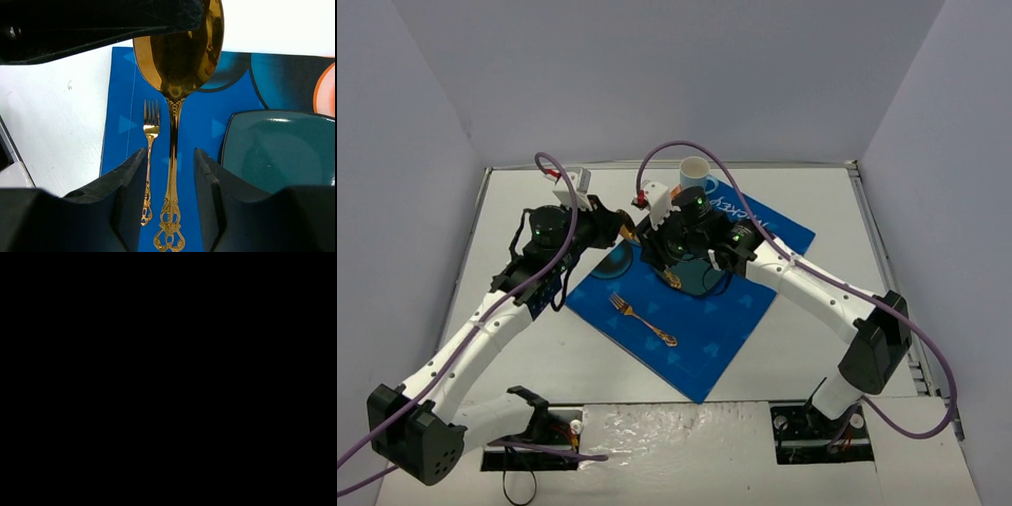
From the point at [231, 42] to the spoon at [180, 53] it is 0.31 m.
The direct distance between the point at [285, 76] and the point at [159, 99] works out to 0.21 m.
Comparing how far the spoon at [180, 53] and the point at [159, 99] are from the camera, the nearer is the spoon at [180, 53].
